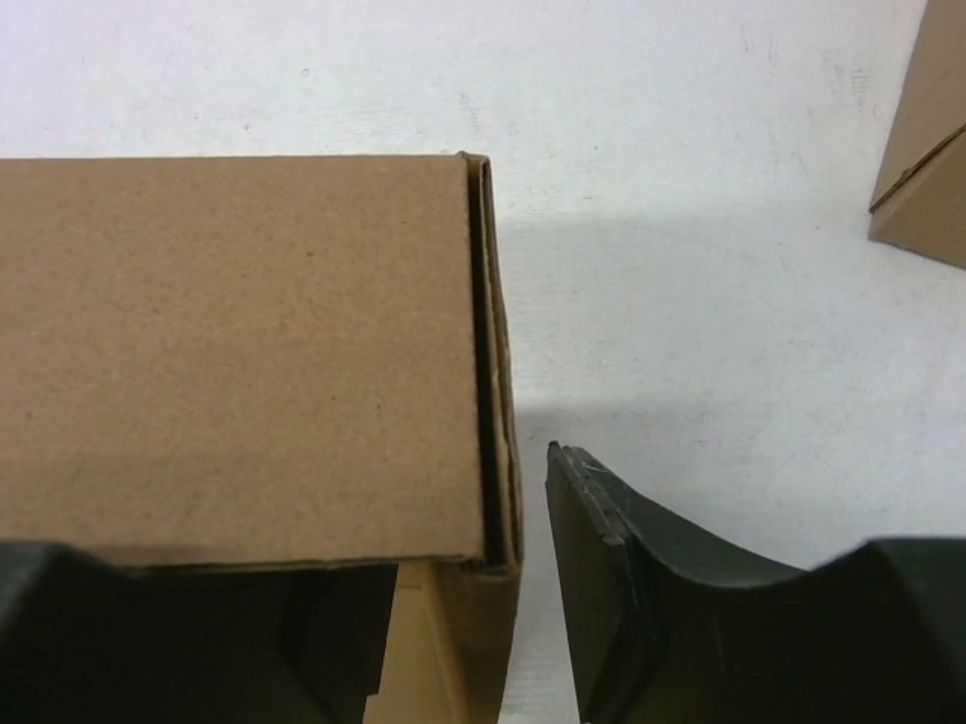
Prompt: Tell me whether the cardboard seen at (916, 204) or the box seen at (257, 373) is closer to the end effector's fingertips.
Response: The box is nearer.

